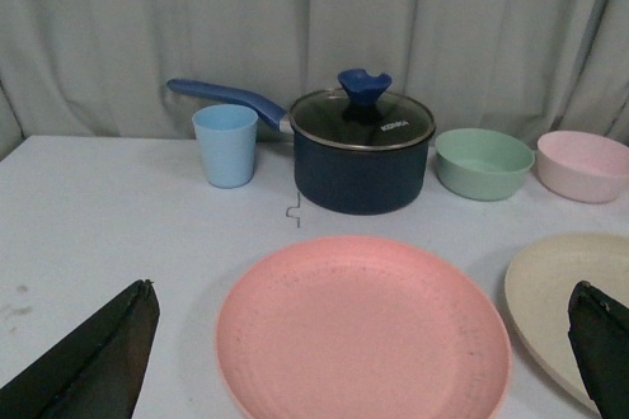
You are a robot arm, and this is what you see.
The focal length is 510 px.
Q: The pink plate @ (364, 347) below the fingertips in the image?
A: Yes.
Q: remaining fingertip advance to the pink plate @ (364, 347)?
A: Estimated 0.215 meters.
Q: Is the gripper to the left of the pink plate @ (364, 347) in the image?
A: yes
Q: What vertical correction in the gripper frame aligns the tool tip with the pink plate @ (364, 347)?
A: You'd move 0.260 meters down.
